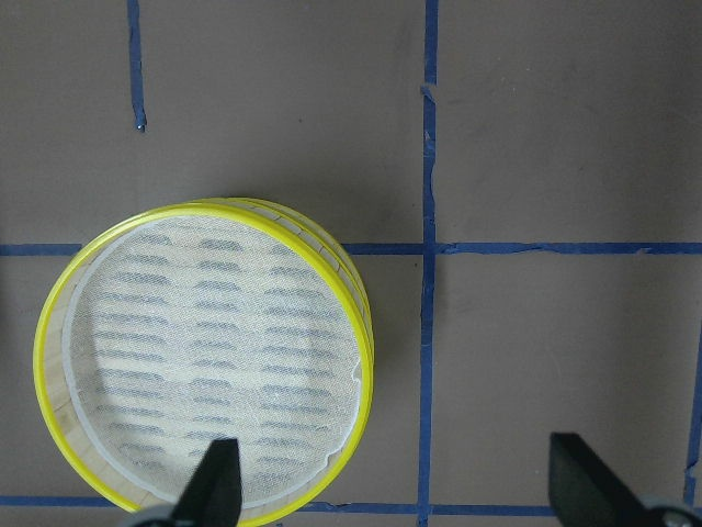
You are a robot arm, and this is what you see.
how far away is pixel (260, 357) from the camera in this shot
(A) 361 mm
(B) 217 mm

(A) 361 mm

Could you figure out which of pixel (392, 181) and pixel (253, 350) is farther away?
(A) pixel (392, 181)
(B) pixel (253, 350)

(A) pixel (392, 181)

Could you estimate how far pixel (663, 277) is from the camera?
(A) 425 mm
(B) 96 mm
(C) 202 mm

(A) 425 mm

